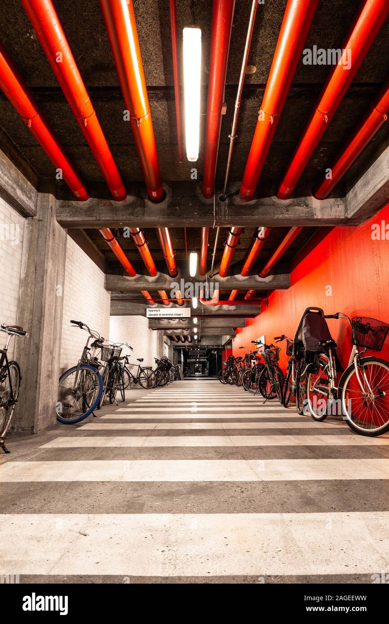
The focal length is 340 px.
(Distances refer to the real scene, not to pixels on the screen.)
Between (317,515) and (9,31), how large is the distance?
12.1 ft

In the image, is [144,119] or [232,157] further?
[232,157]

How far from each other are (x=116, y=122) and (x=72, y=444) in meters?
3.18

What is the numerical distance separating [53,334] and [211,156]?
108 inches

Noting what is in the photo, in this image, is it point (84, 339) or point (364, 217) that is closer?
point (364, 217)

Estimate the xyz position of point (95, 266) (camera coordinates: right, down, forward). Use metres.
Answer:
(-2.02, -0.92, 6.91)

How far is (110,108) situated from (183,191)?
1.47 meters

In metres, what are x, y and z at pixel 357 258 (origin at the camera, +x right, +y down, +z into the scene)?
(2.15, -0.71, 4.45)

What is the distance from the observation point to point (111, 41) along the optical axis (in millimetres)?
2207

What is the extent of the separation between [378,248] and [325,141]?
1.36 metres

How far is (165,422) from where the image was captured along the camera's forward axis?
428 centimetres

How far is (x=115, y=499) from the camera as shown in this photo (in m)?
1.76

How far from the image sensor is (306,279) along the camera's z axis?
6.82m

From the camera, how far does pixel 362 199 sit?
3896 mm

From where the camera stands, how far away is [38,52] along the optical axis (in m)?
2.65

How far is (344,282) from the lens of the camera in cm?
487

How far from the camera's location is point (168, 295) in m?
10.1

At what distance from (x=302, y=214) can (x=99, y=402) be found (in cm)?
399

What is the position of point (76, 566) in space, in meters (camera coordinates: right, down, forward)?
(-0.41, 0.87, 1.16)

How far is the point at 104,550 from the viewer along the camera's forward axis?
1265 mm
